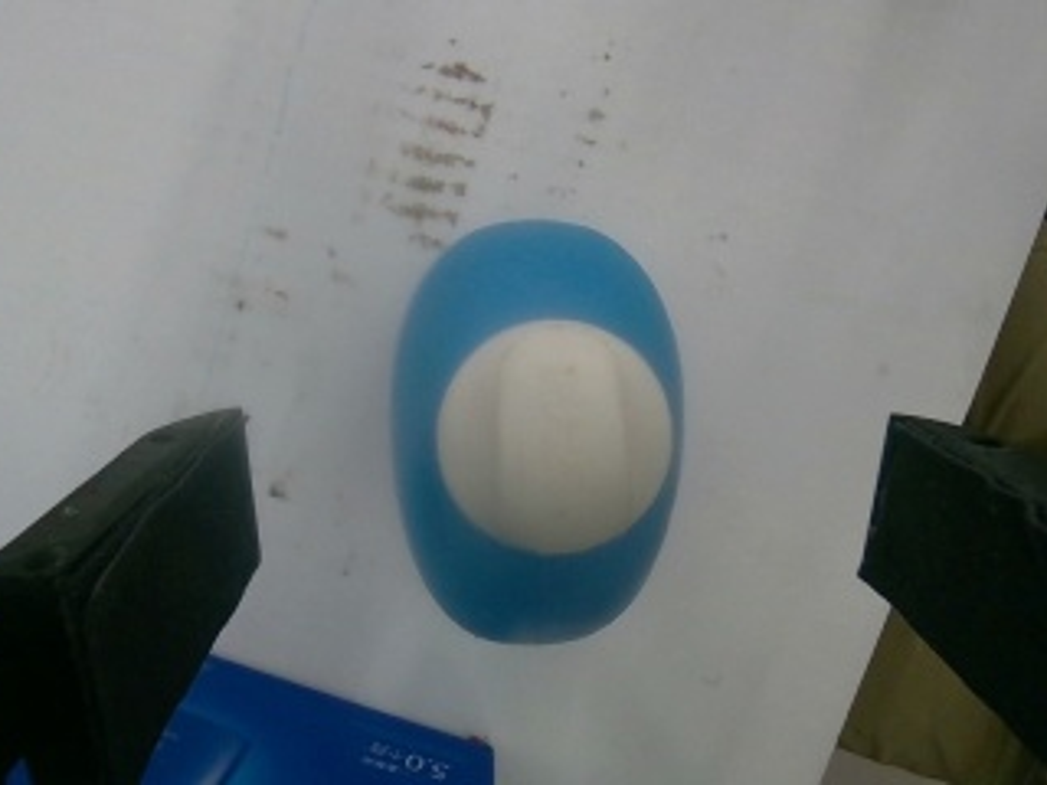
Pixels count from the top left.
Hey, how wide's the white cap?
3.2 cm
